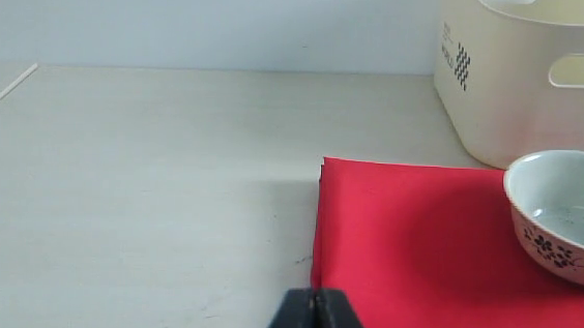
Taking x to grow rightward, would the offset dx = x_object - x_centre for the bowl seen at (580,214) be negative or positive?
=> Positive.
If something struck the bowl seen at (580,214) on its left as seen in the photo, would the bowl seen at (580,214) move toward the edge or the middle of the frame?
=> The edge.
